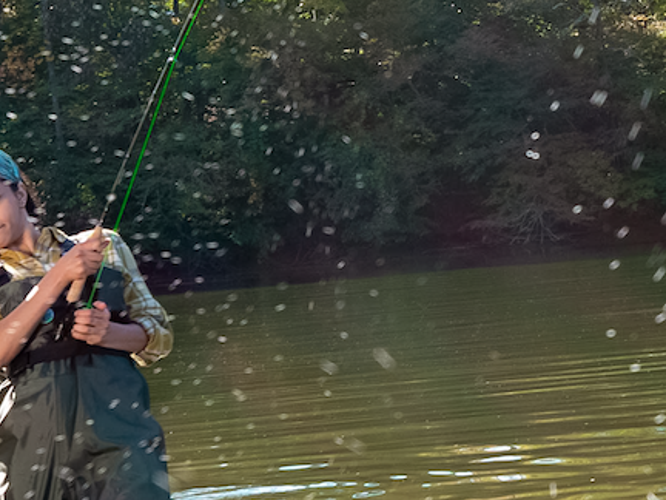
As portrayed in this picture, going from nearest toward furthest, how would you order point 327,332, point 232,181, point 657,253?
point 327,332, point 657,253, point 232,181

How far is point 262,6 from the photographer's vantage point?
42036 millimetres

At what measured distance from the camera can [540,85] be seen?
4060 centimetres

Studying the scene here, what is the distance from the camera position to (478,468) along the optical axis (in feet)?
26.8

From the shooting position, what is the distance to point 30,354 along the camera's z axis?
6159mm

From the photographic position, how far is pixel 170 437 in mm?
11073

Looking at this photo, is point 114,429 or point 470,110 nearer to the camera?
point 114,429

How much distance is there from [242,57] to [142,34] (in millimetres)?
2760

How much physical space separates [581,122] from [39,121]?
41.8 ft

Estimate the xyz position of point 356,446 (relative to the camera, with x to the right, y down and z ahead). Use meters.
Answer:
(0.13, 1.07, 9.50)

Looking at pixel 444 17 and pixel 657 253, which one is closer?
pixel 657 253

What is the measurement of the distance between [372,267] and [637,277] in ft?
45.8

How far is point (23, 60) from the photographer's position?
42.0 m

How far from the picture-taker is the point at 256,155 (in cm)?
3949

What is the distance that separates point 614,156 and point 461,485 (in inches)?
1296

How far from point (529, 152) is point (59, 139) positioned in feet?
35.5

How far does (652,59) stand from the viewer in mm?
40037

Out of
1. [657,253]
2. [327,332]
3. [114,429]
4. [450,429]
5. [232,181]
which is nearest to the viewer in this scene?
[114,429]

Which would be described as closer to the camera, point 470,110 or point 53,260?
point 53,260

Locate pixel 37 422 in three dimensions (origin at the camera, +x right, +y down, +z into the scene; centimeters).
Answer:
(-104, 60, 616)

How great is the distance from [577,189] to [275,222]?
698 centimetres

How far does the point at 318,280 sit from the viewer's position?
121ft

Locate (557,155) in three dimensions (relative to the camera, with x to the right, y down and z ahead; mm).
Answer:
(5141, -2173, 39698)
